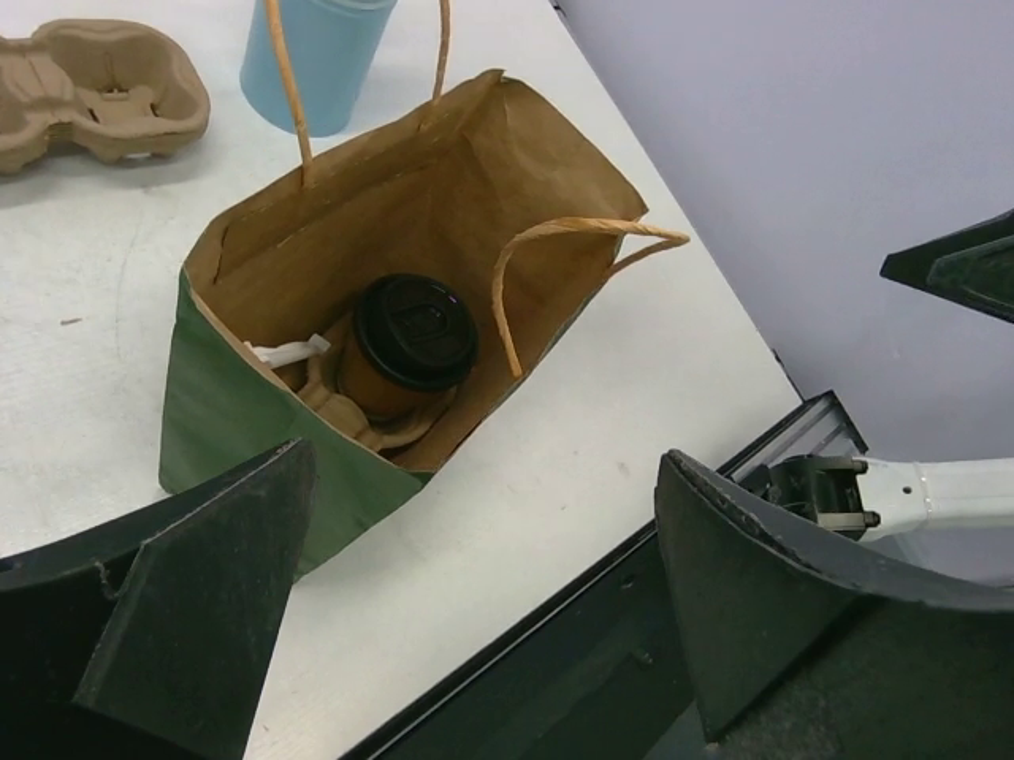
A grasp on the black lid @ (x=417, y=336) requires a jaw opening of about 8.7 centimeters.
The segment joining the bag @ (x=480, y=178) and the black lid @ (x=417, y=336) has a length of 10.5 centimeters.
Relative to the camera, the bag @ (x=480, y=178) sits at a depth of 36.7 centimeters.
